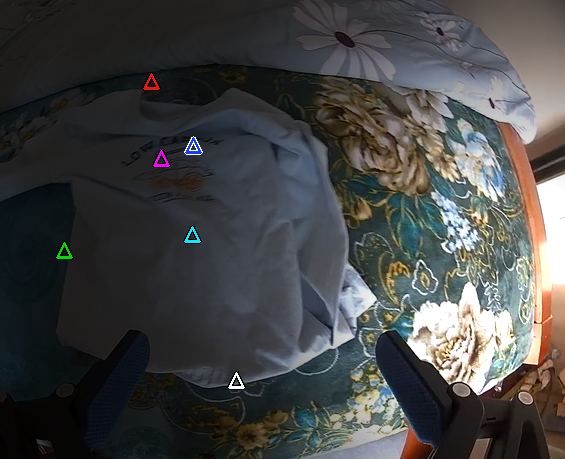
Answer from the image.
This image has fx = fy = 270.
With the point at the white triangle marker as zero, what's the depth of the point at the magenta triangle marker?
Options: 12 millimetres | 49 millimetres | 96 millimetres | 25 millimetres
49 millimetres
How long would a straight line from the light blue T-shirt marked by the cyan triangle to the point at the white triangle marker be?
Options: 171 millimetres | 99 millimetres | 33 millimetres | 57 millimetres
171 millimetres
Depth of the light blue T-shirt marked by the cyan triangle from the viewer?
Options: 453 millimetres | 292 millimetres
292 millimetres
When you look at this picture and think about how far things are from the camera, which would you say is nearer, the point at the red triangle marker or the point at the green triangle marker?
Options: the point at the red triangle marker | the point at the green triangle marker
the point at the green triangle marker
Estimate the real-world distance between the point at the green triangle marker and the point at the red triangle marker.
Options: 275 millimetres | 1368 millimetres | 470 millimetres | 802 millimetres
275 millimetres
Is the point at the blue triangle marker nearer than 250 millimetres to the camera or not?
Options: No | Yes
No
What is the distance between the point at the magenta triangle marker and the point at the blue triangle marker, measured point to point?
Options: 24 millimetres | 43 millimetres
43 millimetres
